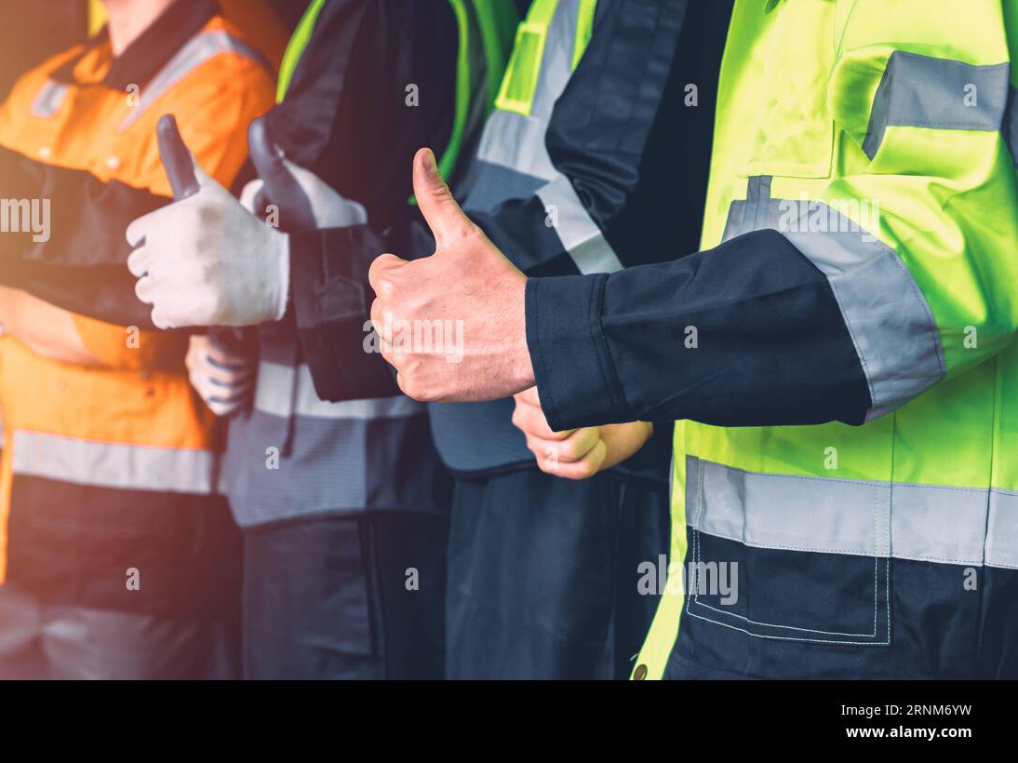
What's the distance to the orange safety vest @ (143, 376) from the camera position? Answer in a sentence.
By my estimate, the orange safety vest @ (143, 376) is 1.683 metres from the camera.

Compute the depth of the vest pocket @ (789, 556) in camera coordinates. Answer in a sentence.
From the lens, the vest pocket @ (789, 556) is about 1.102 metres away.

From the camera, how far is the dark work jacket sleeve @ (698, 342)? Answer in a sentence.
By my estimate, the dark work jacket sleeve @ (698, 342) is 1.005 metres from the camera.

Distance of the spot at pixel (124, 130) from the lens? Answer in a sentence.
The spot at pixel (124, 130) appears at a camera distance of 1.655 metres.

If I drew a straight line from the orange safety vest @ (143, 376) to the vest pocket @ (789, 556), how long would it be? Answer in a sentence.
The distance of the orange safety vest @ (143, 376) from the vest pocket @ (789, 556) is about 0.774 metres.

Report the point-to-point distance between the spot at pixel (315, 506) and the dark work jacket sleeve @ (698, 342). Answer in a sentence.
Between the spot at pixel (315, 506) and the dark work jacket sleeve @ (698, 342), the distance is 0.640 metres.

